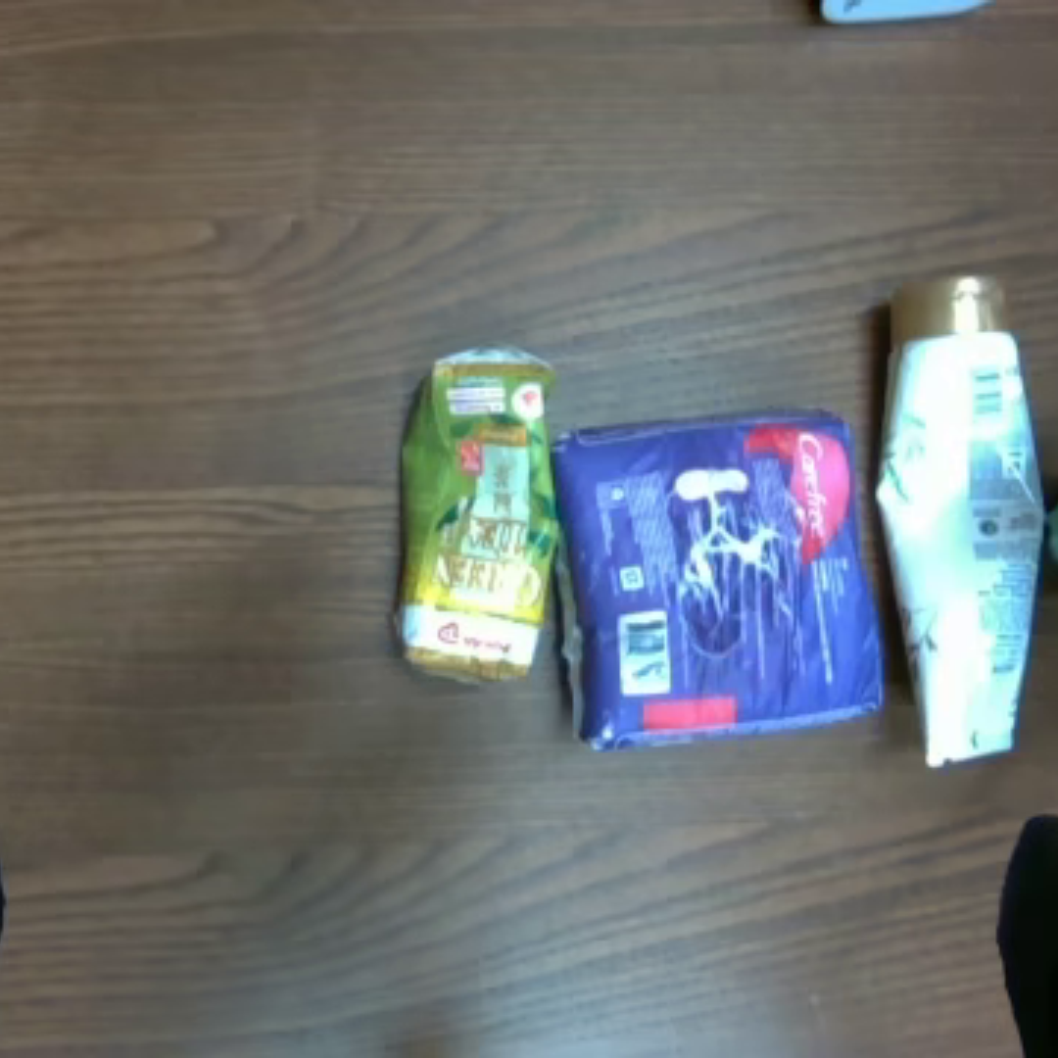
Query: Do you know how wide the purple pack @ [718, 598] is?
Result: 12 cm.
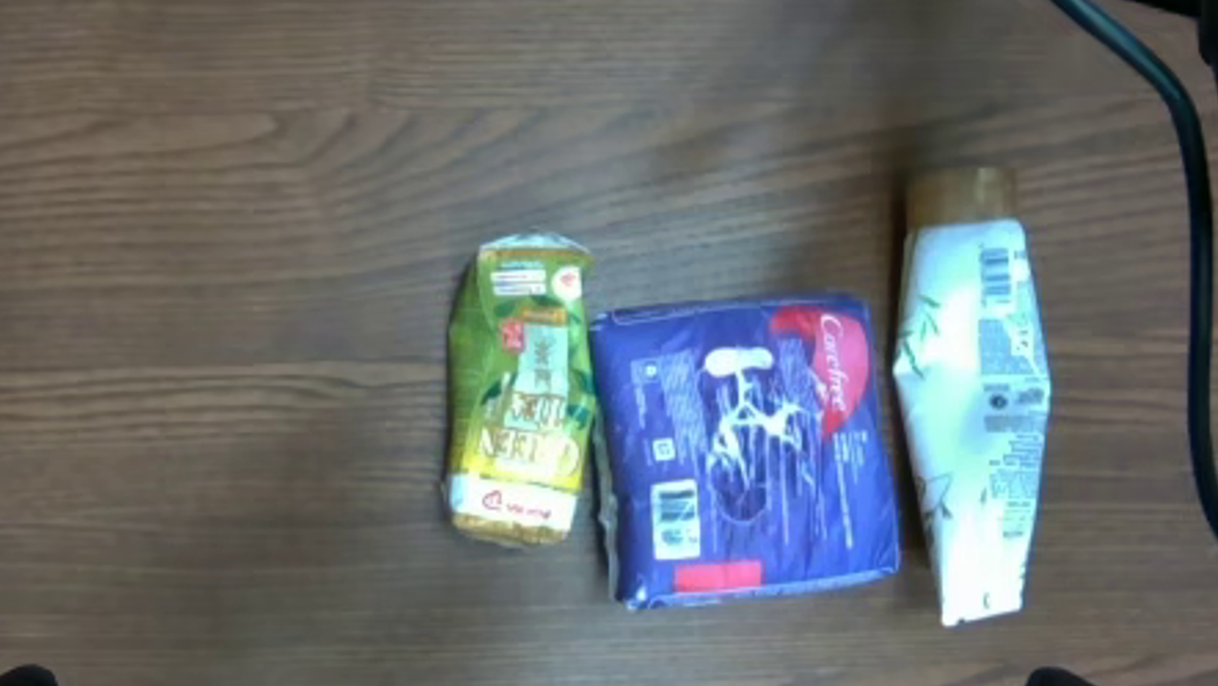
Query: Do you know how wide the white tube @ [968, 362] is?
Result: 7 cm.
